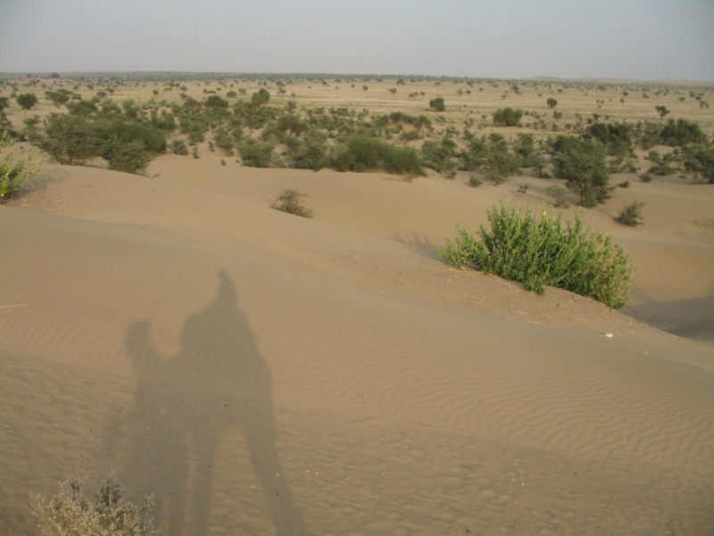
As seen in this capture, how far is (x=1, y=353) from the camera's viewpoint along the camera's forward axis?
5.20 meters

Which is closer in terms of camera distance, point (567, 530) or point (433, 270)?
point (567, 530)

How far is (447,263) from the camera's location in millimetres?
12289

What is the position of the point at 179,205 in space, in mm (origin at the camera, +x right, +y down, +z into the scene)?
(-4872, -1731, 14977)

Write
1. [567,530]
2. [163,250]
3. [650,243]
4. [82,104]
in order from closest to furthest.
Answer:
[567,530] → [163,250] → [650,243] → [82,104]

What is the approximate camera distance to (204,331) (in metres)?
6.39

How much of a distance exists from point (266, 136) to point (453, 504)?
3378cm

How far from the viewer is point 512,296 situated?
10.7m

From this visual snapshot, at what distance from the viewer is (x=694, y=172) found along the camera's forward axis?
2753 cm

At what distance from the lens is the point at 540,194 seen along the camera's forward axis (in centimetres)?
2384

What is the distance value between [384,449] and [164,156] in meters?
28.8

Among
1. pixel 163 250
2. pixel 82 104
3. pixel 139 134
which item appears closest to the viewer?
pixel 163 250

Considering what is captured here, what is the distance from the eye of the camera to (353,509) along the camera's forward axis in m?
3.74

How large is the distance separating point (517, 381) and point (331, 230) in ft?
30.3

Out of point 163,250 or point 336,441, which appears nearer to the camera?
point 336,441

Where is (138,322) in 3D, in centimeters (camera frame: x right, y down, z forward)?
(-253, 64, 631)

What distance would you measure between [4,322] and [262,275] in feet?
12.7

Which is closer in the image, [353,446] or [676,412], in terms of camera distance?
[353,446]

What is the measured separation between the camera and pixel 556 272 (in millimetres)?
11289

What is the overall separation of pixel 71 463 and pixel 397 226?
602 inches

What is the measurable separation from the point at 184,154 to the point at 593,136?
26.3m

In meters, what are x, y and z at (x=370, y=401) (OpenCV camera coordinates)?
(0.14, 1.34, 5.45)

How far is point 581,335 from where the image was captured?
9023 mm
